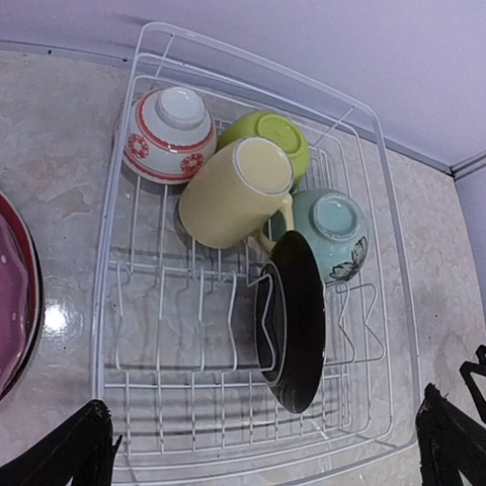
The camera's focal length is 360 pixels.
Input: if the lime green bowl at (268, 126) stays where it is, does the gripper have to go left to line up with it? True or false?
Output: False.
Input: Tell me: which way should the gripper move sideways to line up with the pale yellow mug, left or right?
Output: left
Input: Hey, if I want the gripper to keep clear of the lime green bowl at (268, 126), should it head down or up in the picture?
Output: down
